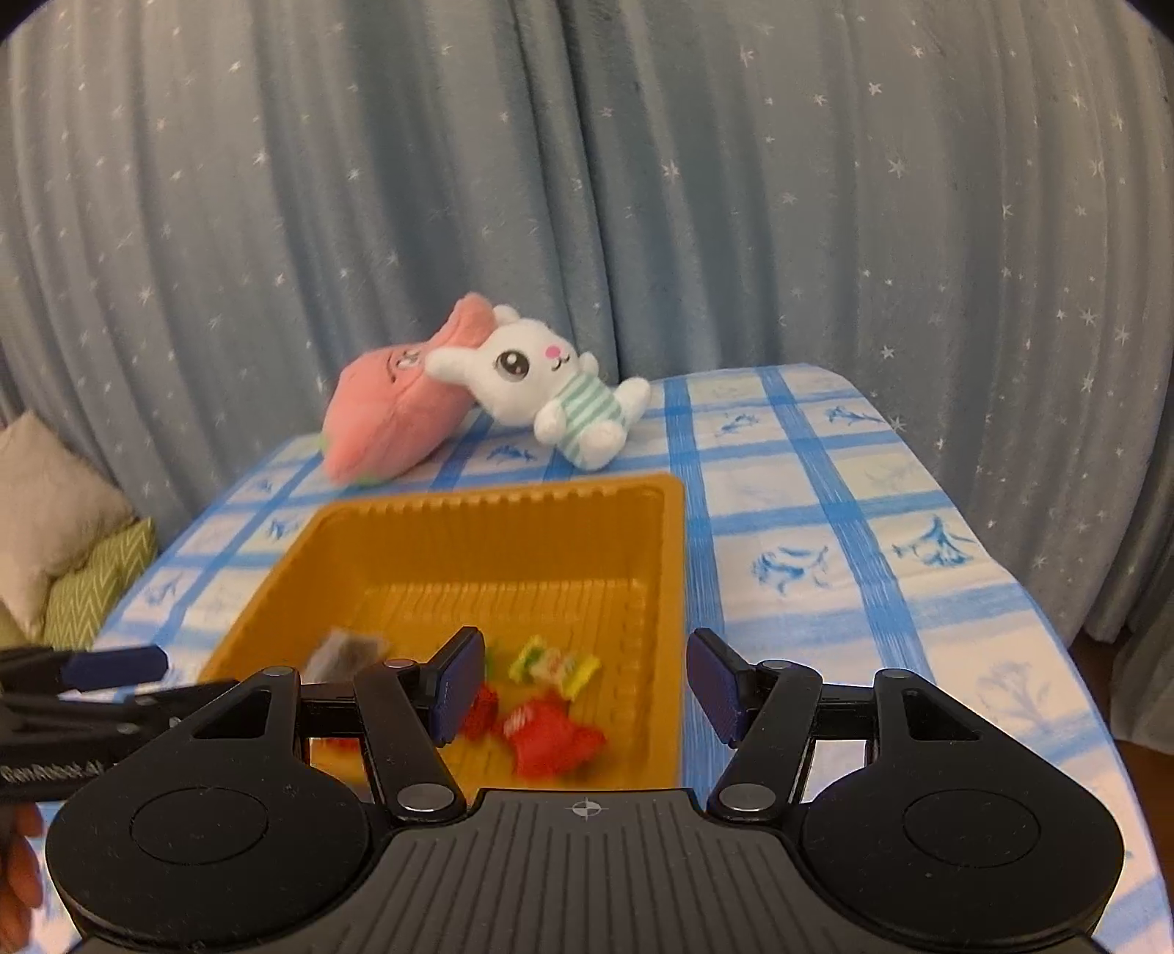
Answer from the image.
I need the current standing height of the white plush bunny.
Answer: 13 centimetres.
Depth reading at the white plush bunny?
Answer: 45 centimetres.
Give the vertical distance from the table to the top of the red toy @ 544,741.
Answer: 3 centimetres.
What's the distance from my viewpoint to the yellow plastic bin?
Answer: 35 centimetres.
